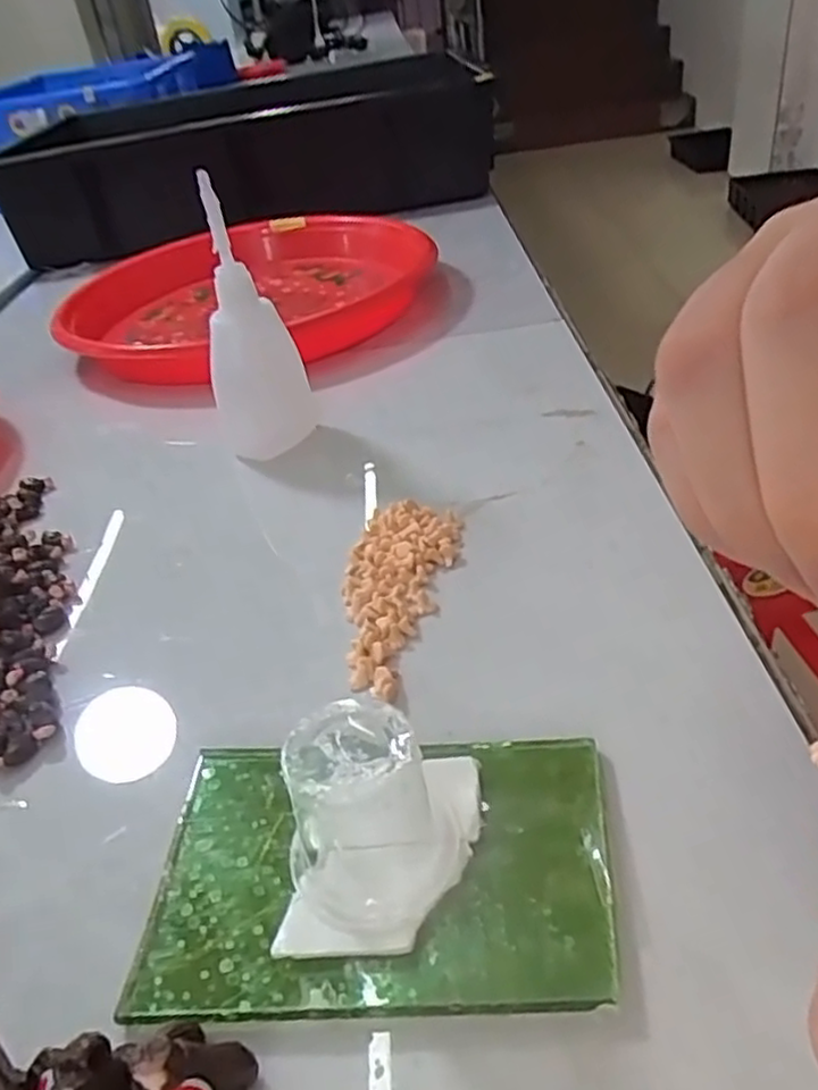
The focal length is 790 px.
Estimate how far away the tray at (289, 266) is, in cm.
51.5
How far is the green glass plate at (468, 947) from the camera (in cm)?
18.2
